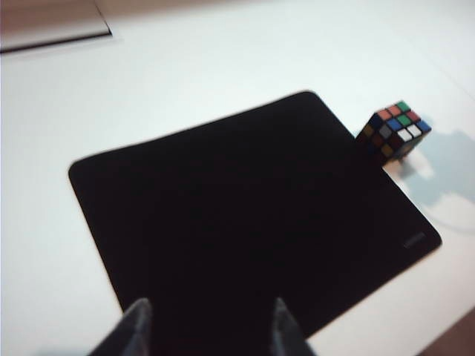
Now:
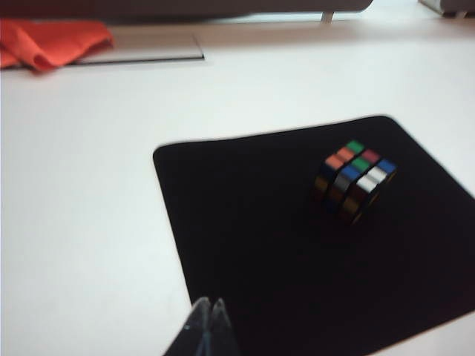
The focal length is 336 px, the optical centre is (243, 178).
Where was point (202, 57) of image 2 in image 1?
[109, 33]
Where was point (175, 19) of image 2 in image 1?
out of view
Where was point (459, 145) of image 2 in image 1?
hidden
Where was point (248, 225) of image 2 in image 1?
[181, 241]
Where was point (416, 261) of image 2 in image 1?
[336, 250]
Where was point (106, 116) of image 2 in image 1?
[6, 130]
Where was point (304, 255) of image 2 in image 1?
[237, 264]
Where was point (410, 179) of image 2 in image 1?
[332, 163]
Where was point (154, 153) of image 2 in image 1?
[69, 170]
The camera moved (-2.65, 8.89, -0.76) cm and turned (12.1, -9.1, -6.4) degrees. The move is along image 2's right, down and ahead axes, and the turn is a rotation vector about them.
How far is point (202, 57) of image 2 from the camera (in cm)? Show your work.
Same point in image 1: (109, 33)
Lens distortion: small
Corrected for the turn = (109, 33) rotated by (-12.1, 9.1, 6.4) degrees = (185, 106)
Shift in y = 106 - 57 = 49 px
Pixels from centre = 106 - 178 = -72 px
Depth = (focal length × move down - pixels from centre × move ahead) / shift = (336 × 8.89 - (-72) × (-0.76)) / 49 = (2987.04 - 54.72) / 49 = 2932.32 / 49 = 59.8 cm
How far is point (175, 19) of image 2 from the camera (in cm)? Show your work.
Same point in image 1: out of view, so can't triangulate
Depth by eye ≈ 68.1 cm
